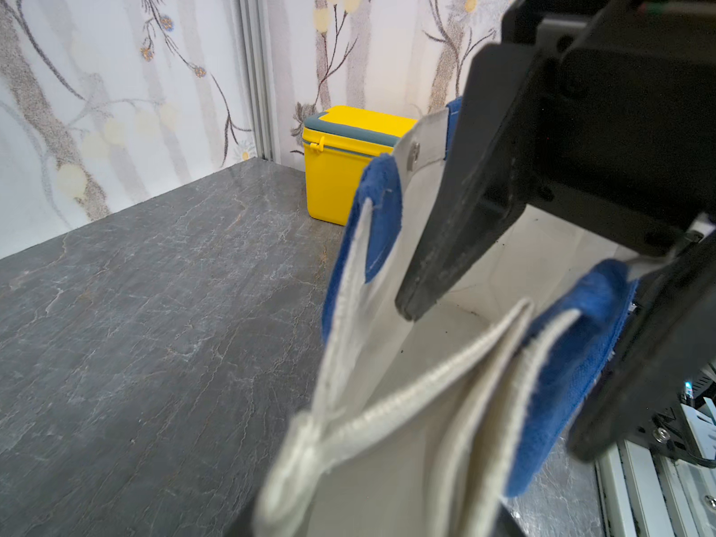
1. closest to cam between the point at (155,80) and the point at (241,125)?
the point at (155,80)
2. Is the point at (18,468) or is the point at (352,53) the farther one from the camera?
the point at (352,53)
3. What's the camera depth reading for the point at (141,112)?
0.502 meters
